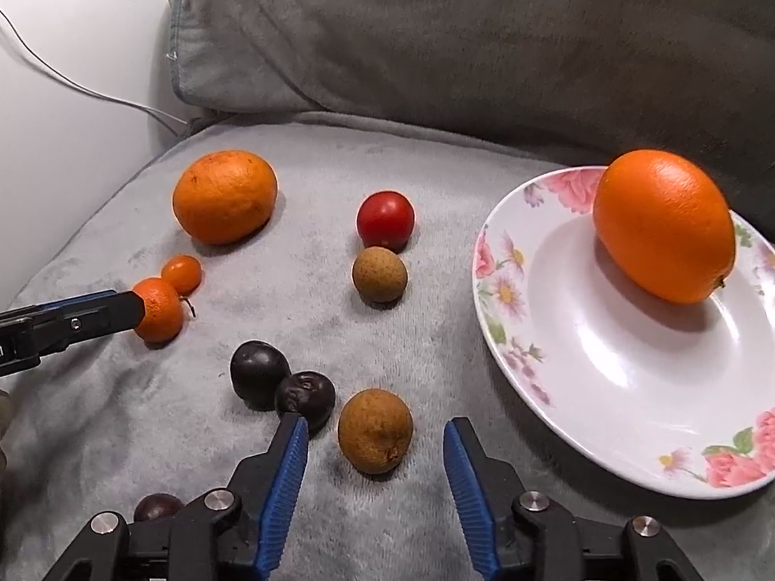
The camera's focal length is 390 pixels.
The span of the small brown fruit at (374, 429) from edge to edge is 26 mm.
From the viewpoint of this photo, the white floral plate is 118 mm away.
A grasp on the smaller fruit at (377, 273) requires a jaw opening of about 26 mm.
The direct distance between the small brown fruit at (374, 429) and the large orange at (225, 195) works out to 170 mm.
